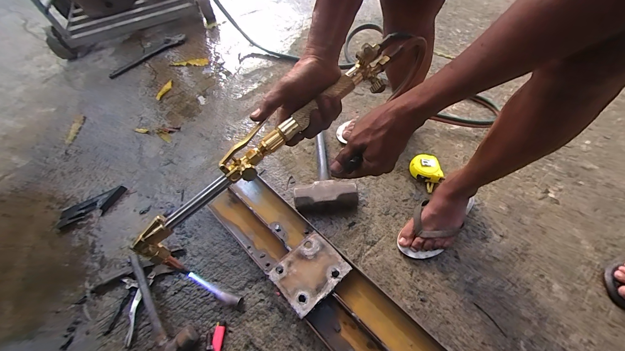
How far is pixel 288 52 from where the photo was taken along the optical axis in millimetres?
1089

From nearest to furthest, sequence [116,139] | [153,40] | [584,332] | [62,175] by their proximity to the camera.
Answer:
[584,332] → [62,175] → [116,139] → [153,40]

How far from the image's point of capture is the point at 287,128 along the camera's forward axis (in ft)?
1.25

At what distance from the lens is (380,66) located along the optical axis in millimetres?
396

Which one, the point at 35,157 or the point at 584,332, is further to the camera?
the point at 35,157

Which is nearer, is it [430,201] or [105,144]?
[430,201]

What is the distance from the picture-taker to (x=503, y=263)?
23.08 inches

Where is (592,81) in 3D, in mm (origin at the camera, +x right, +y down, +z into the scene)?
(301, -102, 287)

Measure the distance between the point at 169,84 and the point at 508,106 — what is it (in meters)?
1.08

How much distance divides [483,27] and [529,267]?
1.37 m

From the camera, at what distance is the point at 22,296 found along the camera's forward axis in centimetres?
61.2

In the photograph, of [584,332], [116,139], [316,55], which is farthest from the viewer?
[116,139]

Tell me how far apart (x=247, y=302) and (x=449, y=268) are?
449 mm

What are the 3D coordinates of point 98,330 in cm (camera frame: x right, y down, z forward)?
(-45.8, 33.1, 57.2)

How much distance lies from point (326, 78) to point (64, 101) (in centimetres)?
113.7

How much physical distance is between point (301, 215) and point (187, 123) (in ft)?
1.79

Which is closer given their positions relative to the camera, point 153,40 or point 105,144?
point 105,144

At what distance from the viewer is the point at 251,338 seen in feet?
1.77

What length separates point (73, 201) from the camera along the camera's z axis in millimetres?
751

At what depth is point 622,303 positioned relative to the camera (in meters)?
0.53

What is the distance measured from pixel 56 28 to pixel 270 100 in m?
1.24

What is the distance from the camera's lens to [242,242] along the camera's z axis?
2.100 feet

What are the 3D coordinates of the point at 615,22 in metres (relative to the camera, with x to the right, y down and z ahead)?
(0.239, -0.121, 0.211)
